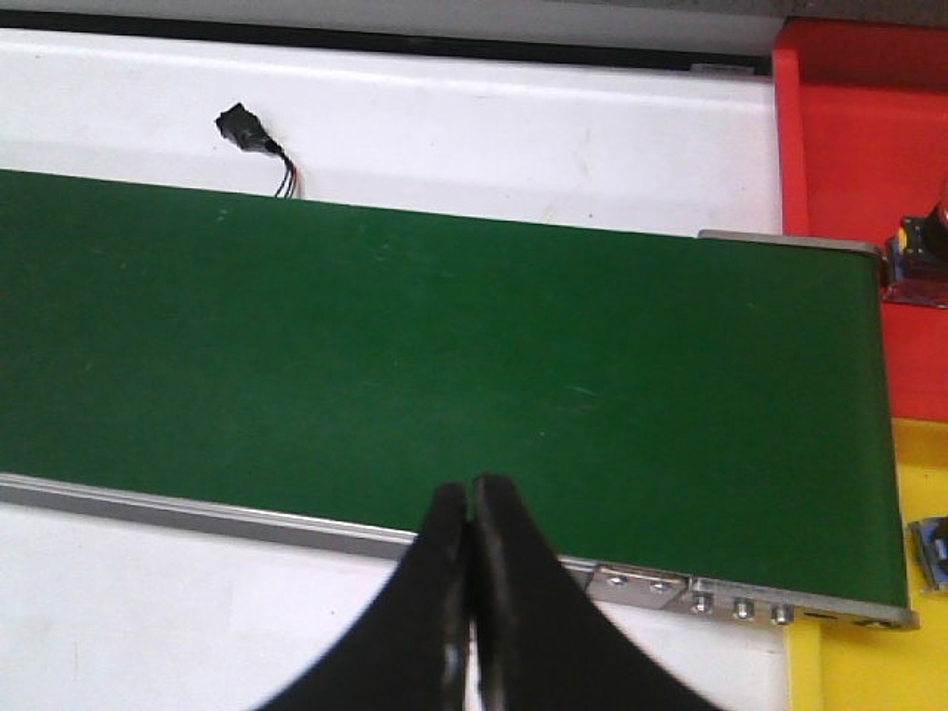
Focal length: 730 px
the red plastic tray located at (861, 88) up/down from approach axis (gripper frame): Up 56 millimetres
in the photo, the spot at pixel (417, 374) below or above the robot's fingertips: Above
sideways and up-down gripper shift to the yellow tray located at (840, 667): Right 154 millimetres and down 170 millimetres
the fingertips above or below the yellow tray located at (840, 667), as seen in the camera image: Above
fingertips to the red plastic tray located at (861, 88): 449 millimetres
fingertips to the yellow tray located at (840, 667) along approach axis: 147 millimetres
